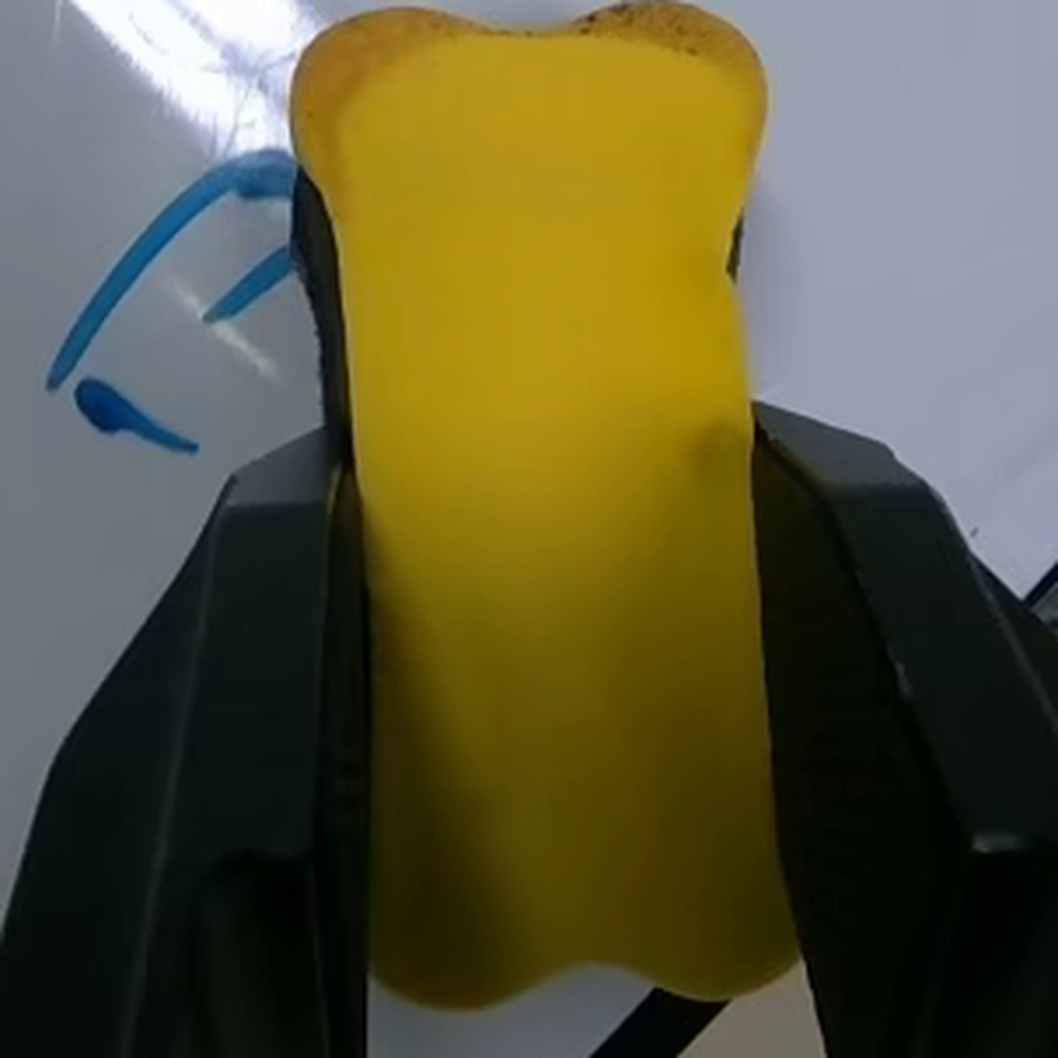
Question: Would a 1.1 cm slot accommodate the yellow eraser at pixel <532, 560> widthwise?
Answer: no

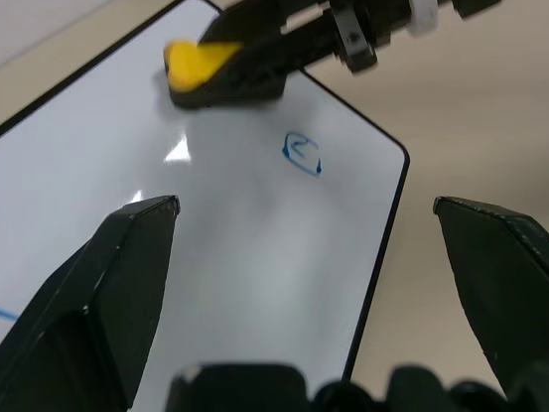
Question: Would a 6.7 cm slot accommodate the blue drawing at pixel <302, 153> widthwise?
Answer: yes

